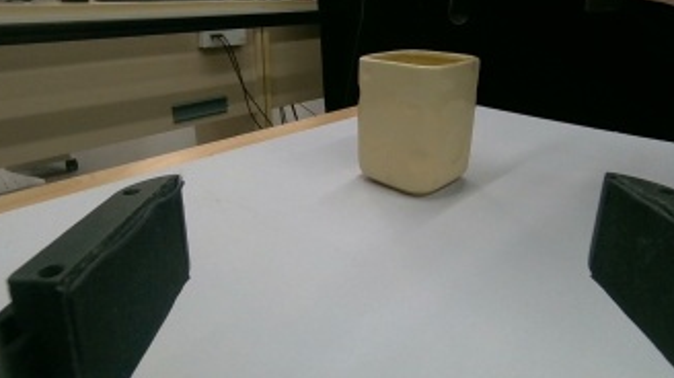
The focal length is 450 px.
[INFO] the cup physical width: 9.8 cm
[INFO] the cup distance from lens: 33.8 cm
